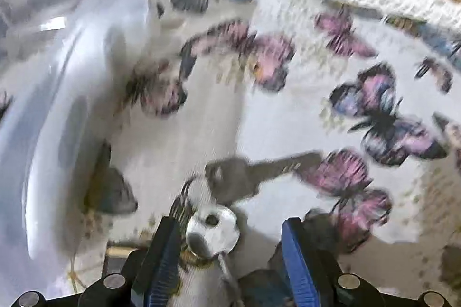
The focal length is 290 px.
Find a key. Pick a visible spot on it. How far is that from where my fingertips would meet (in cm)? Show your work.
Where the fingertips would meet: pixel (232, 236), depth ≈ 12.9 cm
Key: pixel (235, 180), depth ≈ 14.4 cm
Ahead = object depth − fingertip depth = 14.4 − 12.9 = 1.5 cm
Right of the fingertips ≈ 0.2 cm
Down from the fingertips ≈ -2.4 cm
Straight-line distance = √(ahead² + right² + down²) = √(1.5² + 0.2² + (-2.4)²) = 2.8 cm
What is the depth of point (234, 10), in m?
0.212
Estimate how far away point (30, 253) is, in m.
0.106
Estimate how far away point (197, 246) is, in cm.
12.8
